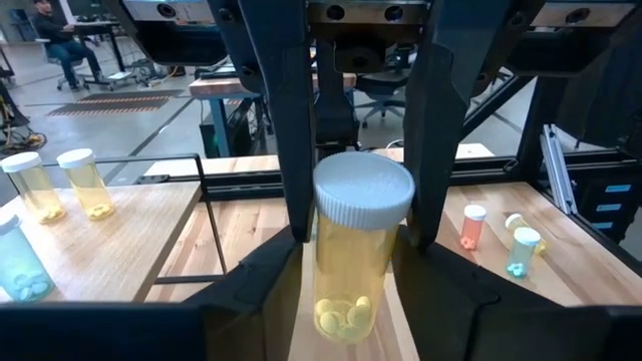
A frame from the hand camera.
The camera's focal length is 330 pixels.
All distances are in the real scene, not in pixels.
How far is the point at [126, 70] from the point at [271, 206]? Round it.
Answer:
5.43 metres
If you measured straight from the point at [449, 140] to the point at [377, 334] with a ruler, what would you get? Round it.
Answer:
0.31 metres
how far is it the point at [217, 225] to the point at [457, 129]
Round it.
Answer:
0.49 metres
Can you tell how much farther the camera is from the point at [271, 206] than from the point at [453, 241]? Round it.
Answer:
0.10 metres
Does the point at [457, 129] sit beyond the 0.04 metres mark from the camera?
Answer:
yes
